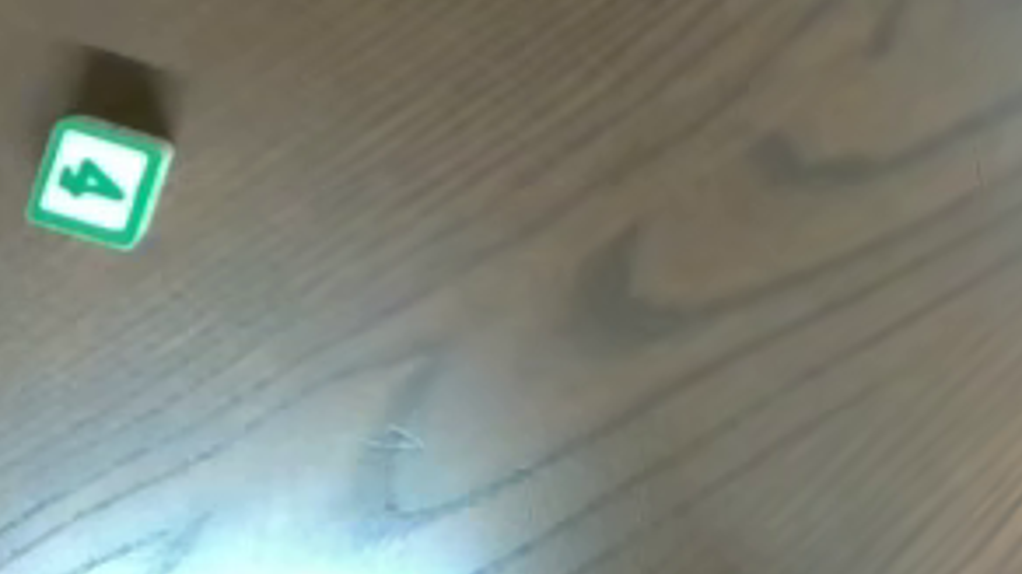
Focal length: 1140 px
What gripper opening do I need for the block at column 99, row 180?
3.0 cm
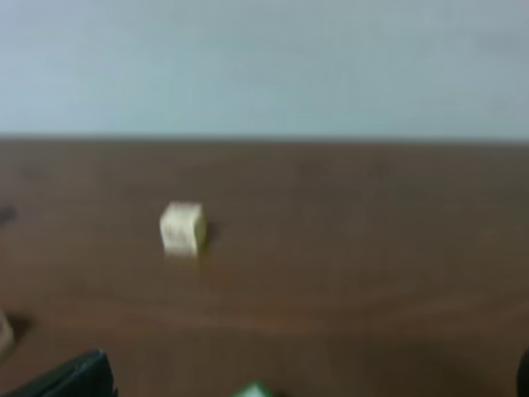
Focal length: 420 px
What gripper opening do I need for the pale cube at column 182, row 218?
3.6 cm
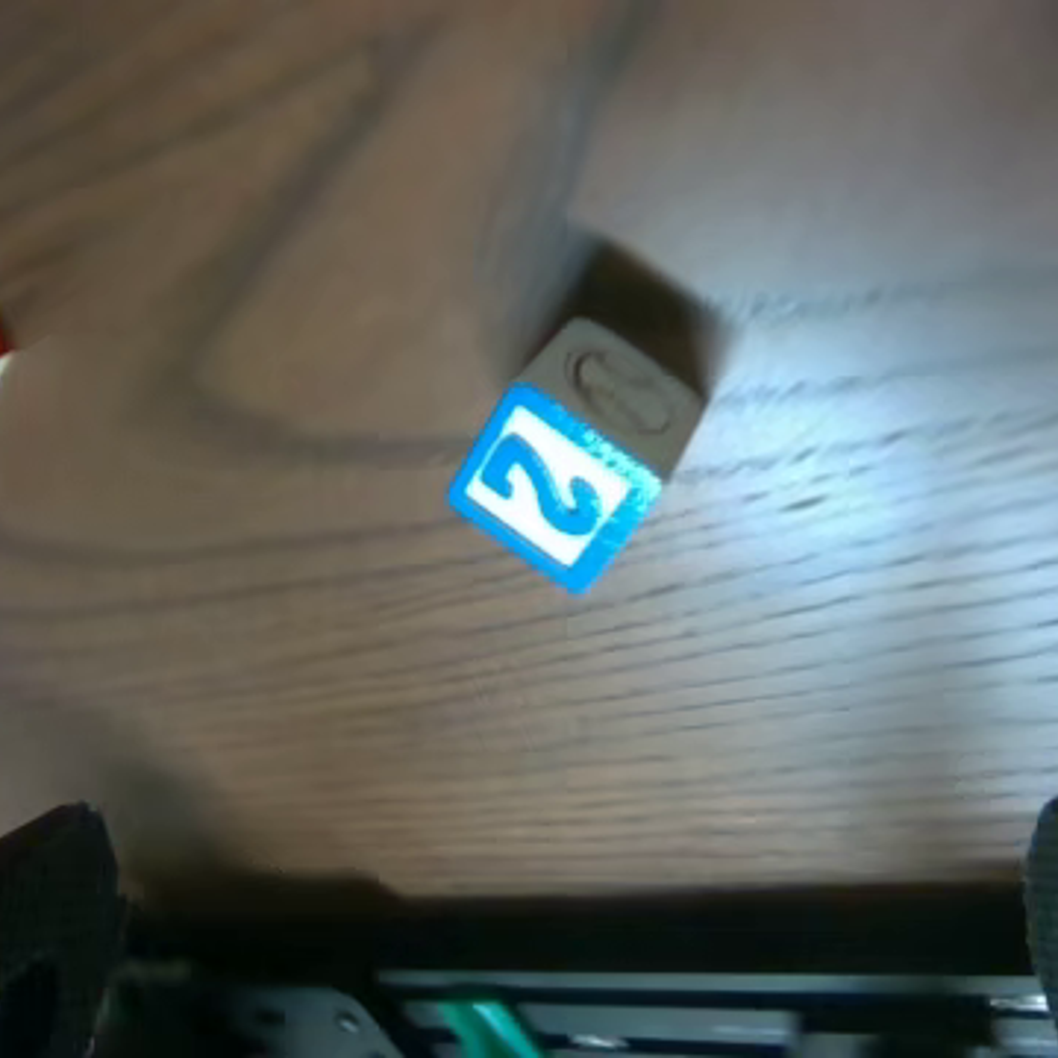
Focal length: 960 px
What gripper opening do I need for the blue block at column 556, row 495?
2.9 cm
